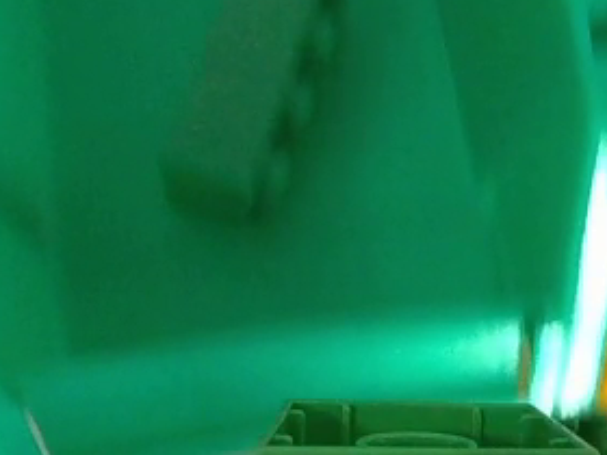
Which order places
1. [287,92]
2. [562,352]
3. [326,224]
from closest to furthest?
[562,352] < [287,92] < [326,224]

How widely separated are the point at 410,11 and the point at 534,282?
0.087 meters

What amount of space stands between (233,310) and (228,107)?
0.156 ft

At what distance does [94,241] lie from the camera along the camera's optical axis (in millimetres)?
202

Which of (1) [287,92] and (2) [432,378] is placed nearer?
(2) [432,378]

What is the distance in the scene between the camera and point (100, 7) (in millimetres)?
218

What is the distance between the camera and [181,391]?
15.4 cm

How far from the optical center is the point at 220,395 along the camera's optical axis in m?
0.155

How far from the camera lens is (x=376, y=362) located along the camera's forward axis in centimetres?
15.5

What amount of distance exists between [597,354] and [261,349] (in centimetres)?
6.3

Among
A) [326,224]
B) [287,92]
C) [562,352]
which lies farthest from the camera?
[326,224]

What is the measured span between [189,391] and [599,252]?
0.076 m

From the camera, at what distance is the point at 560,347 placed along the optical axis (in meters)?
0.152

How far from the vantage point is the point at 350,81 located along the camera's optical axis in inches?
8.44

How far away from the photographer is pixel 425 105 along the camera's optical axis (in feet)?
0.696

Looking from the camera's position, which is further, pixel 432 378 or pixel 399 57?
pixel 399 57

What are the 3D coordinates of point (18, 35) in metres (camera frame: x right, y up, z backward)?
(-0.063, 0.042, -0.205)

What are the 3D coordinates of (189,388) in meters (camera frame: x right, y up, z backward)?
(-0.020, -0.029, -0.154)

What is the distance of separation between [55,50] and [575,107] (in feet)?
0.430

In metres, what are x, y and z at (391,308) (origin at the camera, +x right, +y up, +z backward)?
(0.021, -0.019, -0.196)

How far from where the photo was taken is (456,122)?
0.210 metres

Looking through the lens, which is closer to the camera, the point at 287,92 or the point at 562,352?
the point at 562,352
